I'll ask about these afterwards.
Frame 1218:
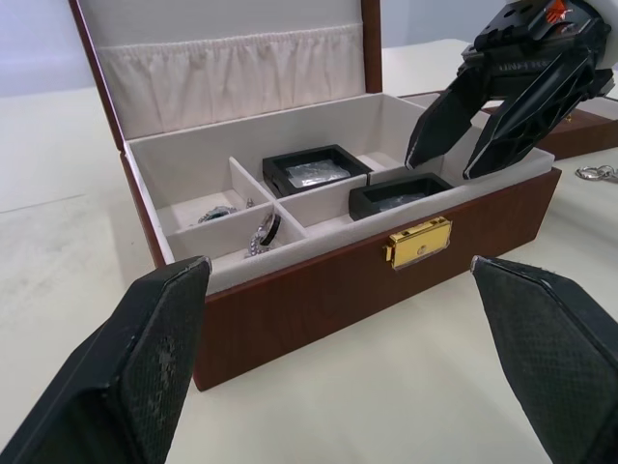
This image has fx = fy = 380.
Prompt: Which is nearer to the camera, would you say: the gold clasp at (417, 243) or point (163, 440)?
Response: Point (163, 440).

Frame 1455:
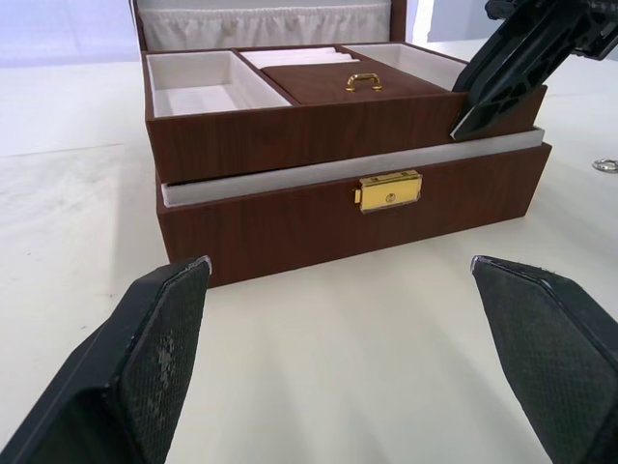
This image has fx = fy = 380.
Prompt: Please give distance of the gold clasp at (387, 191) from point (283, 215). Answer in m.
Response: About 0.055 m.

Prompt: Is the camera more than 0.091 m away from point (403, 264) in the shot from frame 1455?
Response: Yes.

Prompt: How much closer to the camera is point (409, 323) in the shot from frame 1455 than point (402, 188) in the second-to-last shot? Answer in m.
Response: 0.090 m.

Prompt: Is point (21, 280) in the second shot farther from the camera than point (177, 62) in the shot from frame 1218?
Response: No.

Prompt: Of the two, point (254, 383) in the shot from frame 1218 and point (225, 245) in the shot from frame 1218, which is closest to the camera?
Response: Point (254, 383) in the shot from frame 1218.

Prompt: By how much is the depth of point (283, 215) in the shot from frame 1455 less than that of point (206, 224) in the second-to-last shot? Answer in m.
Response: 0.029 m.

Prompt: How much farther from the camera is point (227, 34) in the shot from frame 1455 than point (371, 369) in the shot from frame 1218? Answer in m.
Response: 0.136 m.

